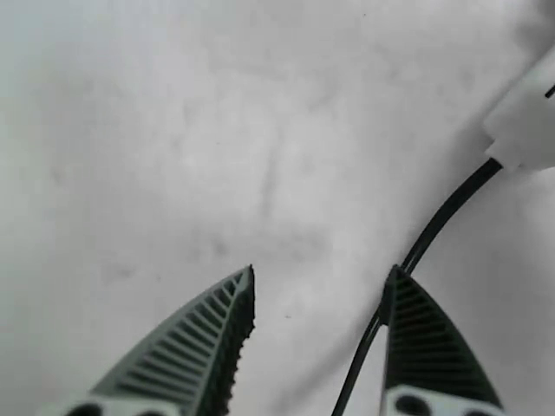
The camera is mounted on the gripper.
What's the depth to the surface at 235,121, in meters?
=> 0.164
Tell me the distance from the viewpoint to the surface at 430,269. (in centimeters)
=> 15.1
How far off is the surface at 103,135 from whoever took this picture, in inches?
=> 6.8
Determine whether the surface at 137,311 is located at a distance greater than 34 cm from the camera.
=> No
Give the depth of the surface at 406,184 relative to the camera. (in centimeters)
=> 15.3
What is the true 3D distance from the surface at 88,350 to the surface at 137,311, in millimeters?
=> 29
